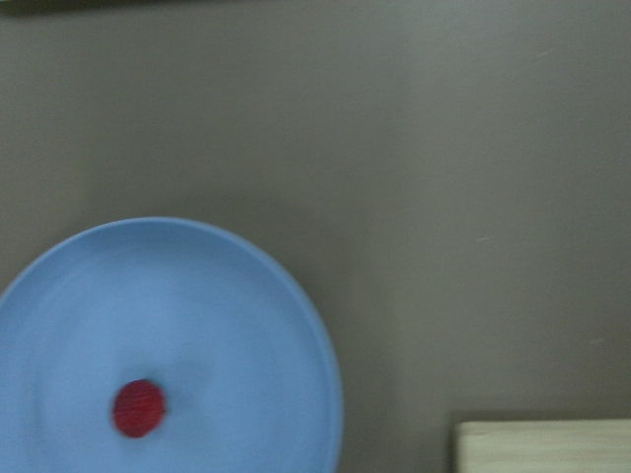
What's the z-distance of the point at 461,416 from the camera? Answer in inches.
10.6 inches.
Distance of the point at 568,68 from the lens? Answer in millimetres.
274 millimetres.
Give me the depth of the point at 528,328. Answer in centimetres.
26.8 centimetres.
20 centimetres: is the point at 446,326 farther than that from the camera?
Yes.
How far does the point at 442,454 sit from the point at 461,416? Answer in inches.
1.0 inches.
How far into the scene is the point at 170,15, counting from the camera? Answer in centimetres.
29.5 centimetres.
